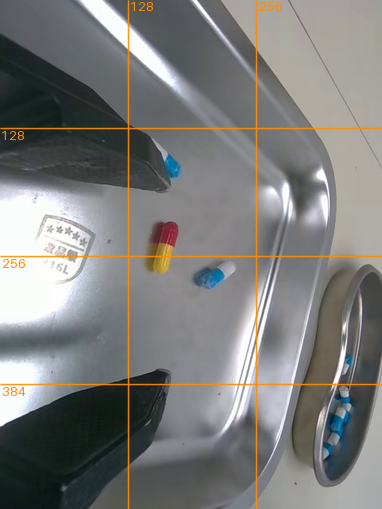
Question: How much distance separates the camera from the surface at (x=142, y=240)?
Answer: 5.1 inches

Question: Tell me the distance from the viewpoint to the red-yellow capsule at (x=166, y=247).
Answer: 5.3 inches

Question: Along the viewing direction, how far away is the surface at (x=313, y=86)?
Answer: 8.5 inches

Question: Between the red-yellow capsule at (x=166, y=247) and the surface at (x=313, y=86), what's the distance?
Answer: 6.7 inches

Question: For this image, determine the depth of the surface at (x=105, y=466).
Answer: 2.5 inches

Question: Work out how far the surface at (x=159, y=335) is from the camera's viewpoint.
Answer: 5.5 inches

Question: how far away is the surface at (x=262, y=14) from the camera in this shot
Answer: 6.8 inches

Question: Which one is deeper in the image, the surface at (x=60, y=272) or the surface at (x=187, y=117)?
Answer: the surface at (x=187, y=117)

